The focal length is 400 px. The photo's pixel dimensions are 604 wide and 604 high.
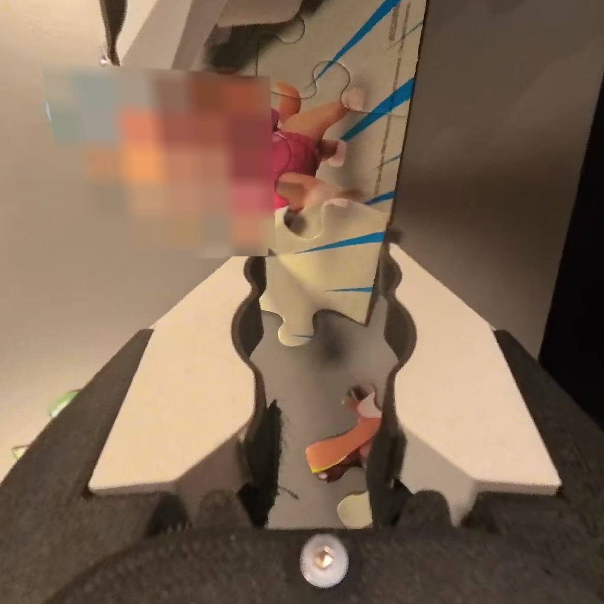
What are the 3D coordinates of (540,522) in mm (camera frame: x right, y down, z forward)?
(35, 32, 57)

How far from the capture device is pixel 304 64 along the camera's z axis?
147 mm

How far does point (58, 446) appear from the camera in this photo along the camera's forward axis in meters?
0.07

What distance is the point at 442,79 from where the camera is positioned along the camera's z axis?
14.5 centimetres

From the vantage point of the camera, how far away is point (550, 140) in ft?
0.48

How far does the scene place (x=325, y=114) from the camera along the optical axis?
0.489 ft

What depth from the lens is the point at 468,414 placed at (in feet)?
0.24

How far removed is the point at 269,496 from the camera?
17.3 cm

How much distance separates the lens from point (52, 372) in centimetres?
17.1

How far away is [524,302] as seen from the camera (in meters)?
0.15
